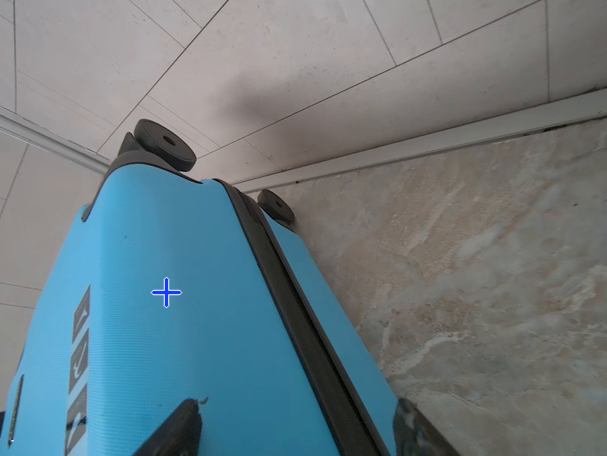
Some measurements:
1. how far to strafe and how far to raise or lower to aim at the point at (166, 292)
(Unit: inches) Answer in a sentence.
Move 2 in to the left and 0 in up to align with the point at (166, 292).
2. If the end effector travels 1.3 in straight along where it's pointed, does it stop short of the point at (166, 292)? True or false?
true
